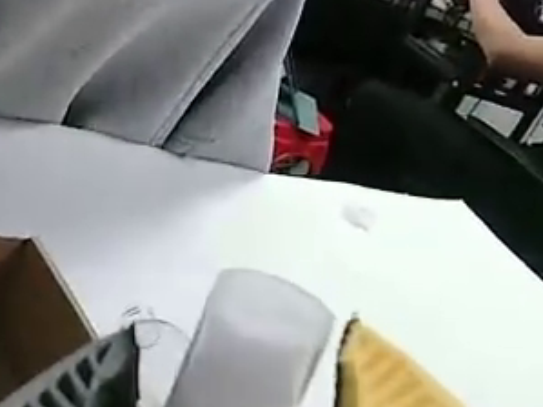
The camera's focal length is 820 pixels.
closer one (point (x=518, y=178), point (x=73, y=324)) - Point (x=73, y=324)
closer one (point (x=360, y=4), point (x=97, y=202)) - Point (x=97, y=202)
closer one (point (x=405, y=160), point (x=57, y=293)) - Point (x=57, y=293)
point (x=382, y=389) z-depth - 108 mm
